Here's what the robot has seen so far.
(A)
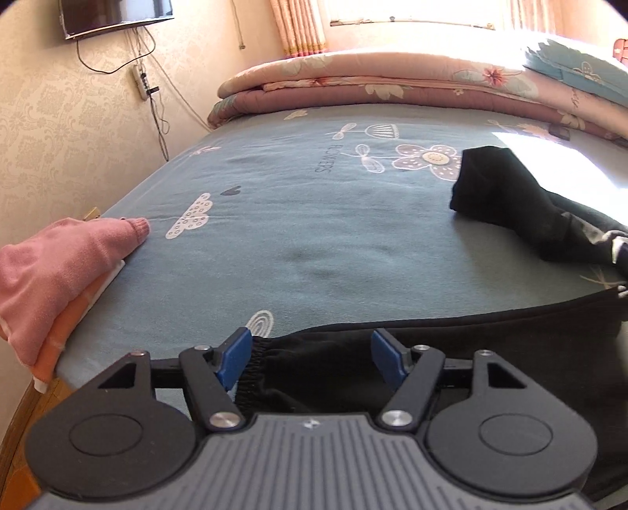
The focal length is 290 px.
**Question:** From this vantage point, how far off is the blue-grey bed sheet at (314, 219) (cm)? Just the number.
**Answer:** 41.3

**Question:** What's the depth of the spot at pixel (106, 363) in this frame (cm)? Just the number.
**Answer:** 28.1

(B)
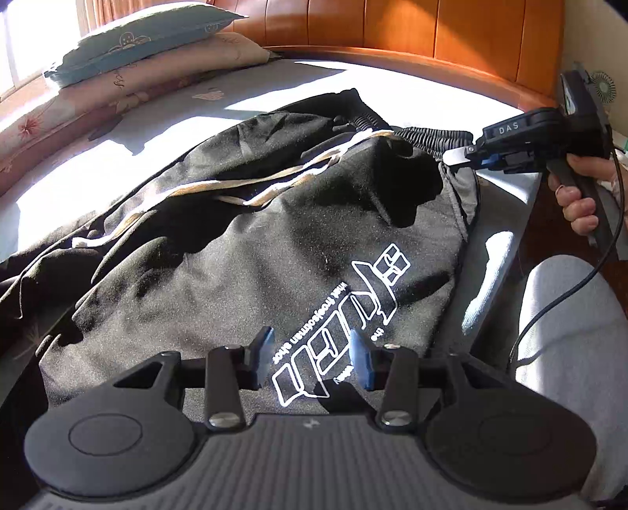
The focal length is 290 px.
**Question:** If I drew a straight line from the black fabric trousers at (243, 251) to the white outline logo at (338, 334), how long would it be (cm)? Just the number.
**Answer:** 10.3

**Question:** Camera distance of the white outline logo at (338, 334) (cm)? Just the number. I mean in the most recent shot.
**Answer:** 19.6

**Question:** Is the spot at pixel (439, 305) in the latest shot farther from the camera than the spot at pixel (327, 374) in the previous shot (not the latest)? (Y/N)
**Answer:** N.

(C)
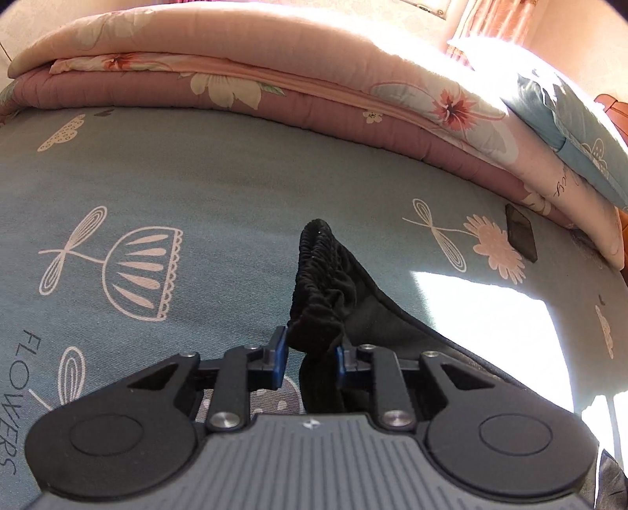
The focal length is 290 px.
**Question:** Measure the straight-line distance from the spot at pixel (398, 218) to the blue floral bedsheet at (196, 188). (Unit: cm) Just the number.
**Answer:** 26.7

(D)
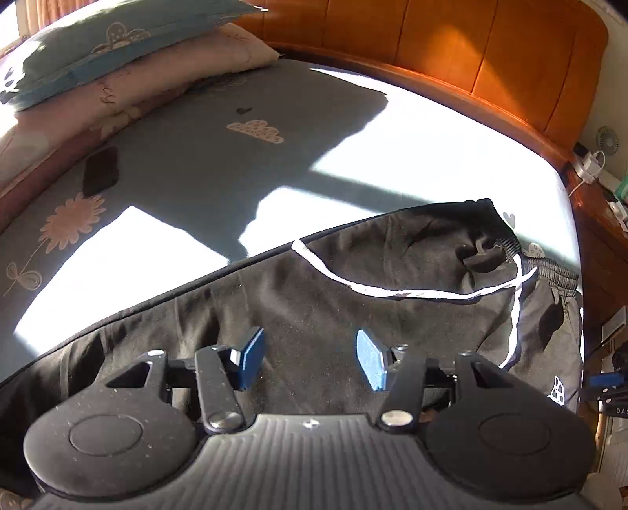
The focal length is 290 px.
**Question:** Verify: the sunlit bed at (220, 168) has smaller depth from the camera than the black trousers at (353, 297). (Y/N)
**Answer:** N.

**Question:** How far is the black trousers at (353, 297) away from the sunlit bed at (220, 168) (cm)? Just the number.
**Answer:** 30.1

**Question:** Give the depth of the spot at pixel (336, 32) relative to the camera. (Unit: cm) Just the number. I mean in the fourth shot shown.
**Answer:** 74.4

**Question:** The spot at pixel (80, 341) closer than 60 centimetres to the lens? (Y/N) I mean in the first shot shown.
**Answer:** Y.

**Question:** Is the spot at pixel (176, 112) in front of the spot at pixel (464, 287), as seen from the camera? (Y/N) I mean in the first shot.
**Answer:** N.

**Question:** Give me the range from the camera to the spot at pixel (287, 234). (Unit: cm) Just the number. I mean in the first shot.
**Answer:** 39.4

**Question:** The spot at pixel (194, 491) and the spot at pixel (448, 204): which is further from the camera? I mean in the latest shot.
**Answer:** spot at pixel (448, 204)

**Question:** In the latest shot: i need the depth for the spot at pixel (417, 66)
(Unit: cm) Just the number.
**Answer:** 70.4

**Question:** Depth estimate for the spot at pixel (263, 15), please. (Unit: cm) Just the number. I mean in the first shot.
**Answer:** 178.7

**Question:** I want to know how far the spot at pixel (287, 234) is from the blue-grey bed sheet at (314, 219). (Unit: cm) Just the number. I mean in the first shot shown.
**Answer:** 4.7

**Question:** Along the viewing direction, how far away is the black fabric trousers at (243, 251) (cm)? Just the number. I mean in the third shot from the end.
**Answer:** 23.9

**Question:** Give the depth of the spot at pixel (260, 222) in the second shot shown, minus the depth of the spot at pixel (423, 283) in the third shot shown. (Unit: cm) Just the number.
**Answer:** -7.2

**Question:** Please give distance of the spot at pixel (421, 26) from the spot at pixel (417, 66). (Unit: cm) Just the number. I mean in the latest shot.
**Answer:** 14.0

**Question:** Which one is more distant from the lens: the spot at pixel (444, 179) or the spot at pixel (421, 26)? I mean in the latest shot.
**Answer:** spot at pixel (421, 26)

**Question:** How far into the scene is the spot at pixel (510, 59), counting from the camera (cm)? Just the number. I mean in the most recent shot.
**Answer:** 53.0

